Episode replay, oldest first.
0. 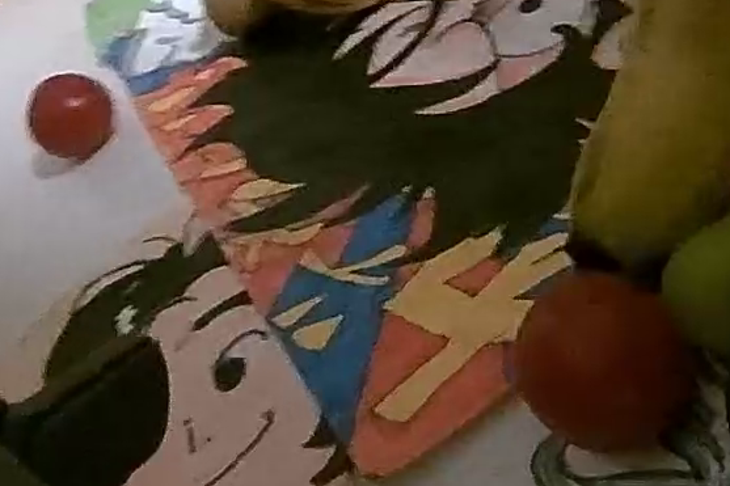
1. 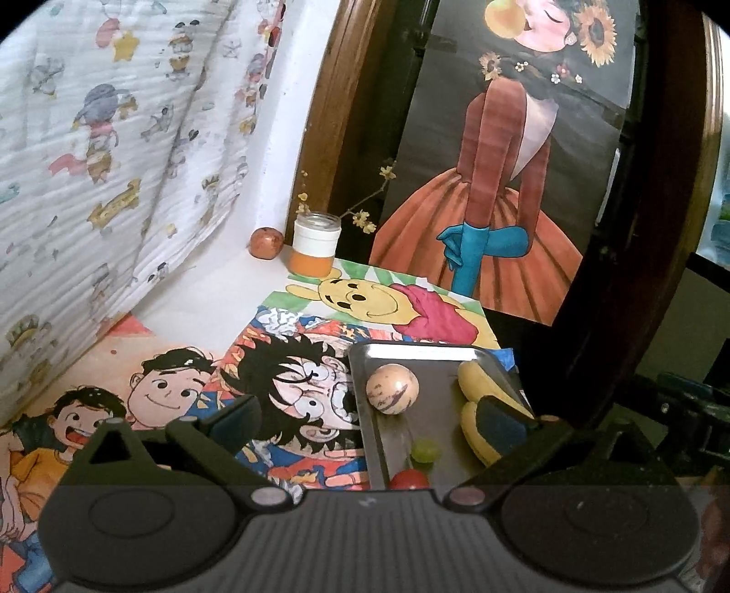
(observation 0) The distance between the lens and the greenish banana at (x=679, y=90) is 18.1 centimetres.
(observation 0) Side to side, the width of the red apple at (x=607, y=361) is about 3.2 centimetres.
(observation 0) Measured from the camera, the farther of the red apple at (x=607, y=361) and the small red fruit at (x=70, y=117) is the small red fruit.
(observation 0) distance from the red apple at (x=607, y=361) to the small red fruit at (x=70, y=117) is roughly 23.3 centimetres
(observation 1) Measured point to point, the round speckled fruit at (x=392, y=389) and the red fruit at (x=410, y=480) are 9.5 centimetres apart.
